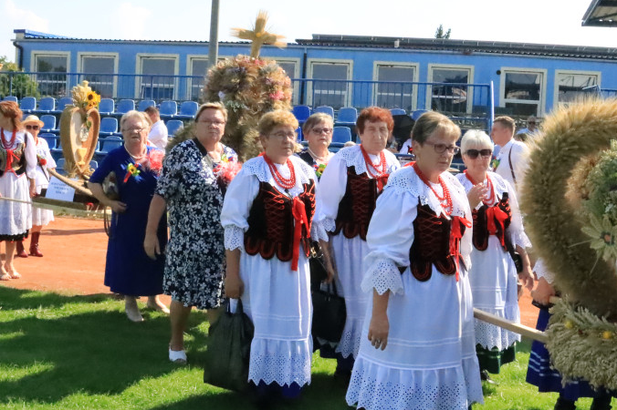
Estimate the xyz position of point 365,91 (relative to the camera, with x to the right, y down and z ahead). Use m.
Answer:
(1.39, -2.77, 18.64)

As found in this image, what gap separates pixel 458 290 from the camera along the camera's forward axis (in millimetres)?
4253

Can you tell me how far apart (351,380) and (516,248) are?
211cm

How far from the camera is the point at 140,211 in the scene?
7038mm

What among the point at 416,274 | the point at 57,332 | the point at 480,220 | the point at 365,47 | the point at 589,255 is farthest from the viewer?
the point at 365,47

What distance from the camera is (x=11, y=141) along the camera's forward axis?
8.81 metres

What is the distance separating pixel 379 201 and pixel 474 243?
1609mm

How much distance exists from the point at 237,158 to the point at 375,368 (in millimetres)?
2736

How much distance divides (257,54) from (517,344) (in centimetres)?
365

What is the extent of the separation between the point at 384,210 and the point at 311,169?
5.13ft

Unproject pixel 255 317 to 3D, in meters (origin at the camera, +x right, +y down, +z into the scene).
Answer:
(-0.36, 0.75, 5.12)

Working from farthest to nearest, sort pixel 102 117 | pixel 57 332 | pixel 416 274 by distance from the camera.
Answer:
pixel 102 117 → pixel 57 332 → pixel 416 274

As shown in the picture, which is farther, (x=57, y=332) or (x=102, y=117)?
(x=102, y=117)

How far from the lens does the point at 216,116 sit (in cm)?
573

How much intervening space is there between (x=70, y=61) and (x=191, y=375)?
2093cm

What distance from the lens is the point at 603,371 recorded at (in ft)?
9.95

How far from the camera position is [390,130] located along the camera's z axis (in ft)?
19.3

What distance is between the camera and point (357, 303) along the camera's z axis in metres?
5.81

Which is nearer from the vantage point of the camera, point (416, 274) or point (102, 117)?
point (416, 274)

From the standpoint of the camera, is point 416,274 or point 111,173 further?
point 111,173

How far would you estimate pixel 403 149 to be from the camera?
11.7 meters

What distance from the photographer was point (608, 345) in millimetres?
3090

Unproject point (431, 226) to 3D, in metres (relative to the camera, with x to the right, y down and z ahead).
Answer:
(0.66, 0.11, 4.14)
